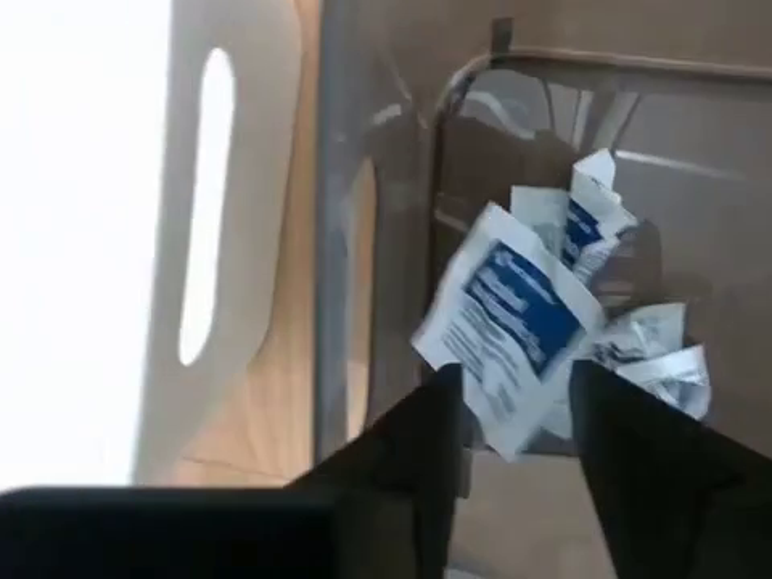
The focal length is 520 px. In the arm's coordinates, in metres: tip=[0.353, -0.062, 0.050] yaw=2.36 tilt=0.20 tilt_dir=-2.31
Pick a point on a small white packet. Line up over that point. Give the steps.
Small white packet: pixel (512, 324)
Spot straight below the gripper: (506, 350)
Offset right in the picture ≈ 0.001 m
Offset up in the picture ≈ 0.006 m
Picture right, in the arm's axes = (cos(yaw), sin(yaw)) = (cos(2.36), sin(2.36)) = (-0.710, 0.704)
Picture up, in the arm's axes = (-sin(yaw), cos(yaw)) = (-0.704, -0.710)
Move = offset right * picture right + offset up * picture up = 0.001 * (-0.710, 0.704) + 0.006 * (-0.704, -0.710) = (-0.005, -0.004) m
New position = tip + move = (0.353, -0.062) + (-0.005, -0.004) = (0.348, -0.066) m
Length of the move = sqrt((-0.005)^2 + (-0.004)^2) = 0.006 m
Lined up before moving (within 0.02 m)? 0.006 < 0.02, so yes
